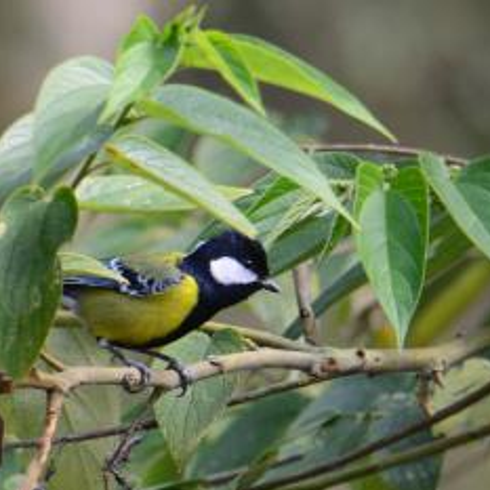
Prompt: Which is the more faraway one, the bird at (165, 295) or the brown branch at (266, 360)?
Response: The bird.

